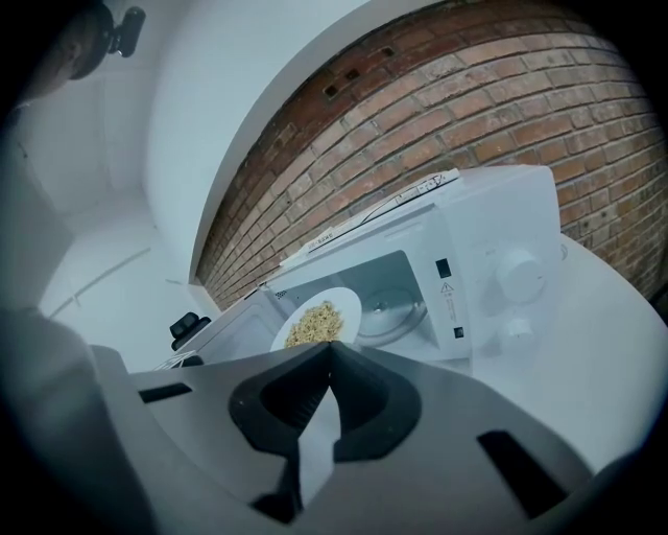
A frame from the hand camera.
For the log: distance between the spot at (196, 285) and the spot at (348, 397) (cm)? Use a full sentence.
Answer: A straight line from the spot at (196, 285) to the spot at (348, 397) would be 244.0 centimeters long.
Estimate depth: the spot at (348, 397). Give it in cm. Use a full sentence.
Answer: The spot at (348, 397) appears at a camera distance of 8.1 centimeters.
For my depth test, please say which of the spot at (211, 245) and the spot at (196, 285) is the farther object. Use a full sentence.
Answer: As for the spot at (211, 245) and the spot at (196, 285), the farther away is the spot at (196, 285).
